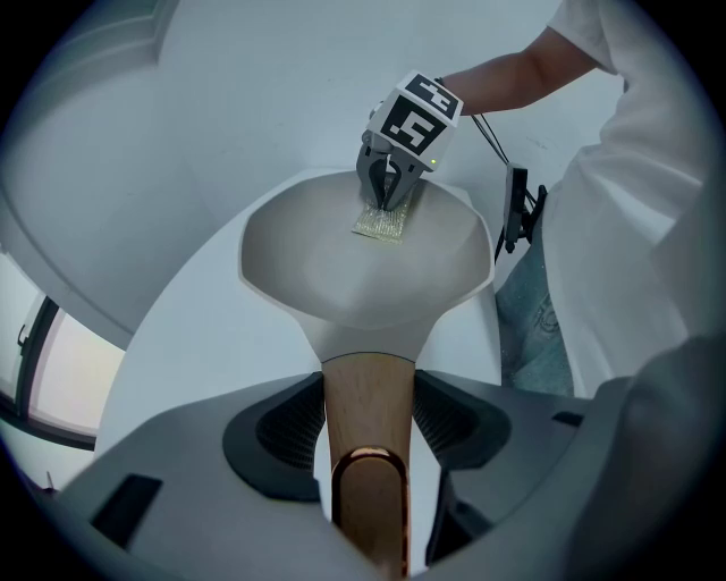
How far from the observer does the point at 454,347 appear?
0.198m

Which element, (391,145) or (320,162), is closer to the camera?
(391,145)

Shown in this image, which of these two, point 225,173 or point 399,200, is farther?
point 225,173

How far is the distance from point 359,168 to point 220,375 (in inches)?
14.06

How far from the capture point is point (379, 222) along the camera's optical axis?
0.938 feet

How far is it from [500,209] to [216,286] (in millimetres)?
868

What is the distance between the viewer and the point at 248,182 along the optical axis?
670 millimetres

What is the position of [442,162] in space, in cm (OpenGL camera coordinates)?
(25.6, 41.5, -45.9)

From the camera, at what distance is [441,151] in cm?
14.2

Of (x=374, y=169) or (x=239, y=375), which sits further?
(x=374, y=169)

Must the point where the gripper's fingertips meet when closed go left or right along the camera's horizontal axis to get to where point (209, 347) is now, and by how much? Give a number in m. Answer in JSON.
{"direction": "left", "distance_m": 0.236}

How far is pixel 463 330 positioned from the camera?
0.210 meters

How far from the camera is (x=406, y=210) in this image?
0.955 feet

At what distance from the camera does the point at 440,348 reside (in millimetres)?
198

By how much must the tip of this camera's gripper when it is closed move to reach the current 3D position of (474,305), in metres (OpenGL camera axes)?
(0.156, 0.029, -0.120)

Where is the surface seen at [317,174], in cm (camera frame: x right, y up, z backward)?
(-17.1, 41.4, -53.7)

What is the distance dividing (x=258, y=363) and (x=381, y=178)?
0.344 m

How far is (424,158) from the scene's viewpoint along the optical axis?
6.23 inches

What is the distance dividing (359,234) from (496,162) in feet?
1.798

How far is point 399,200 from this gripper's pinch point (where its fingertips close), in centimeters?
26.7

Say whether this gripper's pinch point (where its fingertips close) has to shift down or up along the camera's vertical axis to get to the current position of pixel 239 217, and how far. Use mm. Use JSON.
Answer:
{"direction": "up", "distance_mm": 244}

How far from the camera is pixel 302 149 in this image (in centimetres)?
52.2

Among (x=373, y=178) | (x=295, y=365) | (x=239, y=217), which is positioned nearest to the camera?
(x=295, y=365)

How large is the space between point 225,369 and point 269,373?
2.76 inches

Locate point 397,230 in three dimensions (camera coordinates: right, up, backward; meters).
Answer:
(0.056, 0.099, -0.279)

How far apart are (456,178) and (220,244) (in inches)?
28.26

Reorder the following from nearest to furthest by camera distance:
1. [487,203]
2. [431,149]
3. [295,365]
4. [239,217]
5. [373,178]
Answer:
[431,149], [295,365], [373,178], [239,217], [487,203]
